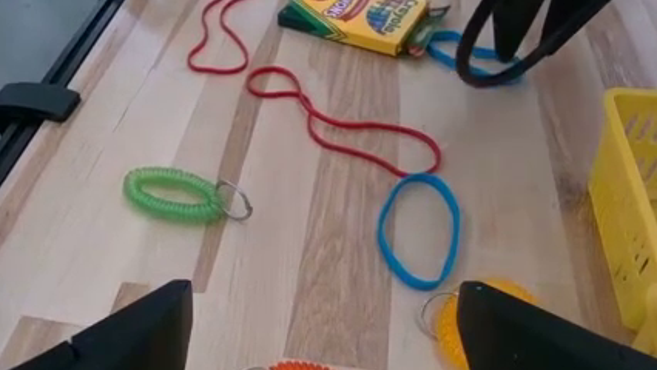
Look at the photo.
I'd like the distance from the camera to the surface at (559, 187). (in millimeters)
about 293 millimeters

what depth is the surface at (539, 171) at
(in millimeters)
about 301 millimeters

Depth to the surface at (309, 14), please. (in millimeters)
about 383 millimeters

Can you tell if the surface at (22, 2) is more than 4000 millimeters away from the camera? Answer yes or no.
no

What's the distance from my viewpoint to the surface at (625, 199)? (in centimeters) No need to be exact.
about 23 centimeters

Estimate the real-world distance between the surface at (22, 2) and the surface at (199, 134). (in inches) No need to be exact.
about 87 inches

